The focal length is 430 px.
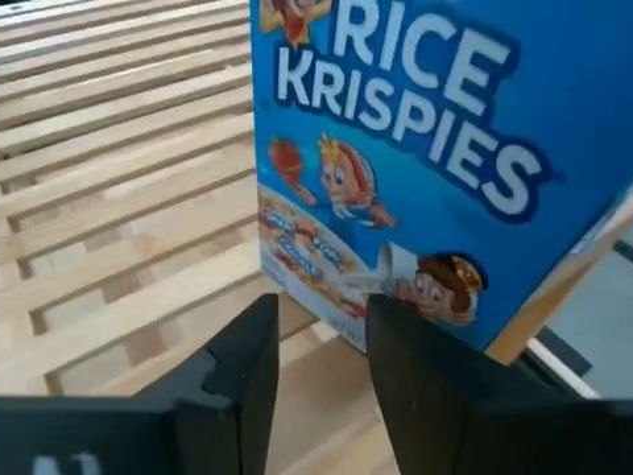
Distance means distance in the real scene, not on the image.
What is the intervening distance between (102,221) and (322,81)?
0.396 ft

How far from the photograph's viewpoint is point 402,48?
2.94 inches

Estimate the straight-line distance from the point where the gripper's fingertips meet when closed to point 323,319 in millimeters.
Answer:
31

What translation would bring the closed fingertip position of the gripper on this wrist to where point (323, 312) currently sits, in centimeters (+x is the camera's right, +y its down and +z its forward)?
(0.0, 0.4, 2.7)

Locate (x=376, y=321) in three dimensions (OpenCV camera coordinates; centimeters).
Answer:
(1.4, 1.9, 9.9)

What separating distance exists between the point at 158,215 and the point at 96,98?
0.112 m

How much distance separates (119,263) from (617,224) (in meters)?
0.202

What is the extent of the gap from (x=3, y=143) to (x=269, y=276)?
0.160 metres

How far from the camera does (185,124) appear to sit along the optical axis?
219mm

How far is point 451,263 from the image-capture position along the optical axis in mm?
91

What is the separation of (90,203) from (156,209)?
0.030 meters

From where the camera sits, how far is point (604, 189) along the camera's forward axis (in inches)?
2.58

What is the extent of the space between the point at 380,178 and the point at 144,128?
6.36 inches

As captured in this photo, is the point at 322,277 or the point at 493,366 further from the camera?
the point at 322,277

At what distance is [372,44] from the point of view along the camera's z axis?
7.8cm

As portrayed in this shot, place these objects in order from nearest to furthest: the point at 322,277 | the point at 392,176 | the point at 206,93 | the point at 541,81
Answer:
the point at 541,81 → the point at 392,176 → the point at 322,277 → the point at 206,93

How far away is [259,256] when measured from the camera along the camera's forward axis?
15.8cm

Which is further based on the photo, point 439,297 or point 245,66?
point 245,66

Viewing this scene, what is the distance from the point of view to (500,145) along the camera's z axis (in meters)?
0.072

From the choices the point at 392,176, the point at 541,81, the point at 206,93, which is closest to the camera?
the point at 541,81

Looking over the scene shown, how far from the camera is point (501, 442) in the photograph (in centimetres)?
5.5

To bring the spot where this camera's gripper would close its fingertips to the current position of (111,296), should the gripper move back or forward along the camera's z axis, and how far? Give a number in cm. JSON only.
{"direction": "forward", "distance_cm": 3.9}

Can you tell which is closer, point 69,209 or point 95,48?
point 69,209

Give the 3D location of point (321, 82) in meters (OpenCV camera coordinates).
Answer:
(0.001, -0.033, 0.090)

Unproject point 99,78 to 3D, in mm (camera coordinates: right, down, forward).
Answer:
(-135, -99, 254)

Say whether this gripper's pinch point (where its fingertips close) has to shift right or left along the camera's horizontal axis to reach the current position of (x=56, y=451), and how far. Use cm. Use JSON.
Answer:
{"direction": "left", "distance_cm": 2.3}

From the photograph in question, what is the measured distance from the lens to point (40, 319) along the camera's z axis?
0.137 m
